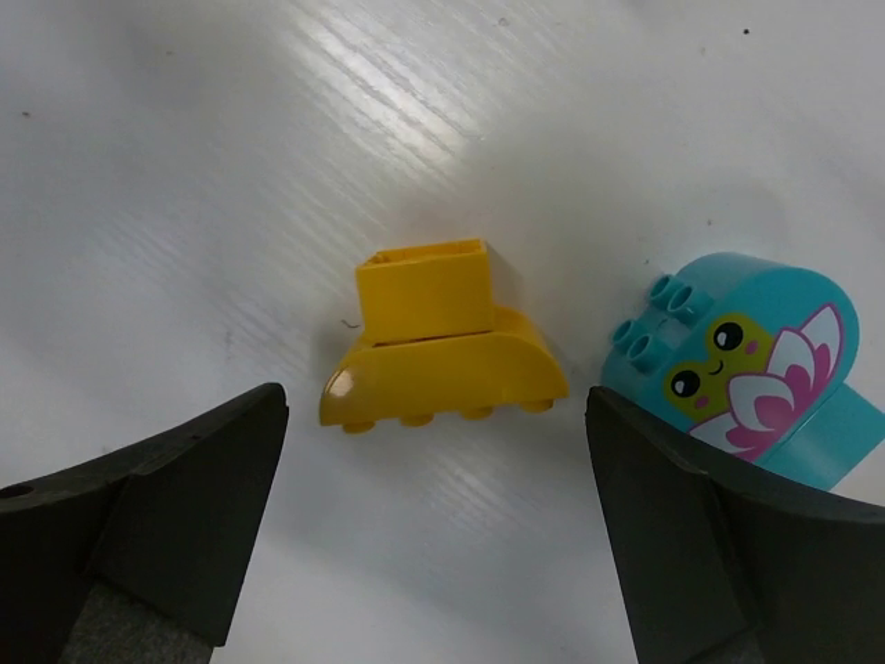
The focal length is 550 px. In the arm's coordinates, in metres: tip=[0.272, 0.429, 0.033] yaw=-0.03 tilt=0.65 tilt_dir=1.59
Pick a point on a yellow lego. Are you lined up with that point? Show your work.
Yellow lego: at (437, 339)
Spot straight below the gripper: (433, 397)
Gap right in the picture ~ 0.002 m
Gap up in the picture ~ 0.020 m
Picture right, in the arm's axes = (cos(yaw), sin(yaw)) = (cos(-0.03), sin(-0.03)) = (1.000, -0.030)
Picture up, in the arm's axes = (-sin(yaw), cos(yaw)) = (0.030, 1.000)
Move = gap right * picture right + gap up * picture up = 0.002 * (1.000, -0.030) + 0.020 * (0.030, 1.000) = (0.003, 0.020) m
Target = tip + move = (0.272, 0.429) + (0.003, 0.020) = (0.275, 0.449) m
Length of the move = sqrt(0.003**2 + 0.020**2) = 0.02022 m
Lined up (within 0.02 m)? 0.02022 >= 0.02, so no
